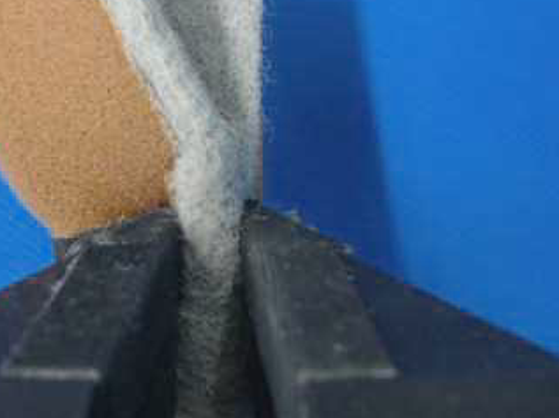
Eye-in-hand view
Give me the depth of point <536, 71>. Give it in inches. Point <536, 71> sits about 8.2 inches away.
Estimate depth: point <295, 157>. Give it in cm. Around 20.0 centimeters.
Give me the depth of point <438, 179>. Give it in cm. 20.3 centimeters, roughly.
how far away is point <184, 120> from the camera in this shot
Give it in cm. About 15.2 centimeters from the camera.
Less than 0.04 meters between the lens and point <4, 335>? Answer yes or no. no
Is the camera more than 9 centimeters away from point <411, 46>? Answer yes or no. yes
